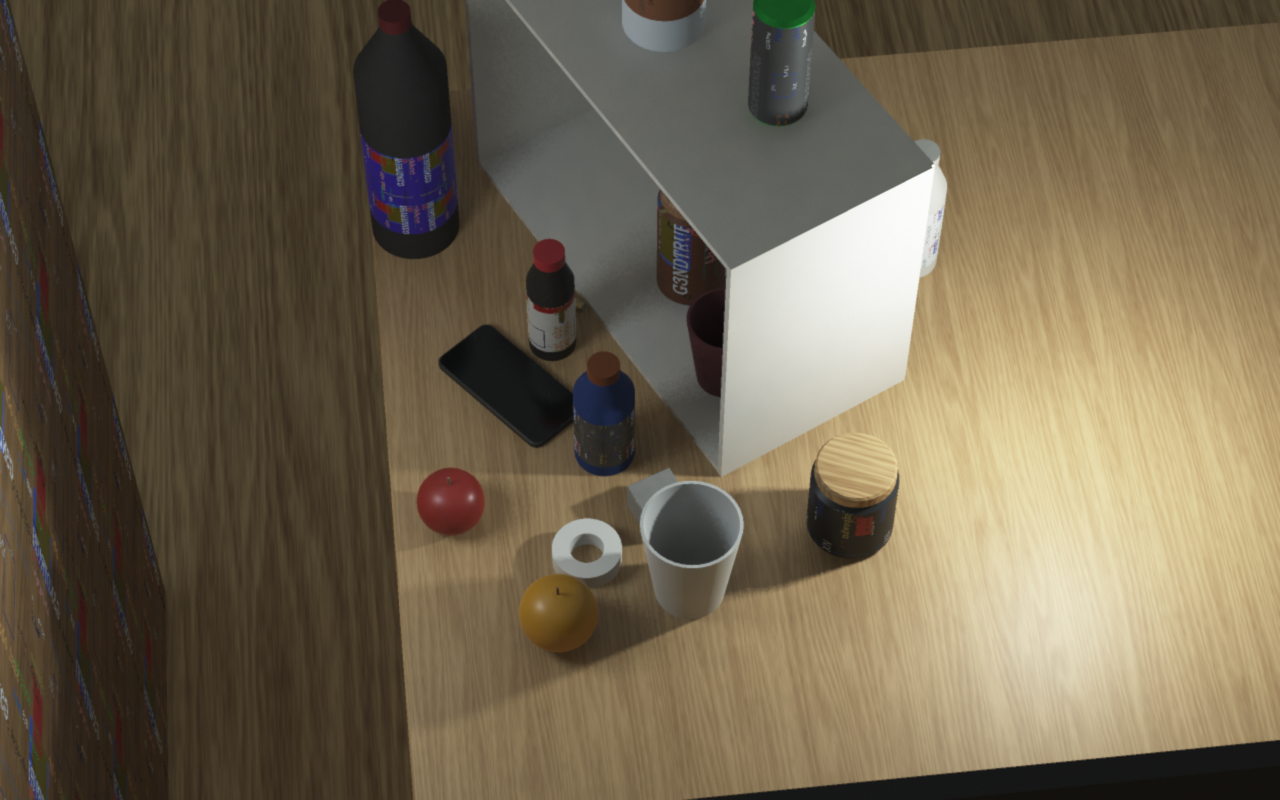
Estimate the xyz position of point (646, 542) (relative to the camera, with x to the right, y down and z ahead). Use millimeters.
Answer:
(6, 125, 2430)

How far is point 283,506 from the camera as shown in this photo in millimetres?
3708

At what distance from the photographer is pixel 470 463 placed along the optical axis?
2.61m

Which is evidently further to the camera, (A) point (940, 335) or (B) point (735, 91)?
(A) point (940, 335)

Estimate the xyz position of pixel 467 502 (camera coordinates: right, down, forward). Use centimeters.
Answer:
(-15.8, 9.4, 252.6)

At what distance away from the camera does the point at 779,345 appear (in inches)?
97.80

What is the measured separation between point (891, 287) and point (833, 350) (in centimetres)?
8.1

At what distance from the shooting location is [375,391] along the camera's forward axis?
3818mm

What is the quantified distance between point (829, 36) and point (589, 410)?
1802mm

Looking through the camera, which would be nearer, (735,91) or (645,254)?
(735,91)

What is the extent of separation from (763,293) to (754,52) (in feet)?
0.68

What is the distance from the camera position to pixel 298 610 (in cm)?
361.5

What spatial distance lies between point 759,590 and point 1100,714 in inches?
12.86

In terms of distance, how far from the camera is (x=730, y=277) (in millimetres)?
2353

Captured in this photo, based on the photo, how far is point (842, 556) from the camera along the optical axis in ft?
8.34

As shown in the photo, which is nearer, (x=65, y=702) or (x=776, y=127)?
(x=776, y=127)

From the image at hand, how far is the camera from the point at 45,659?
101.36 inches
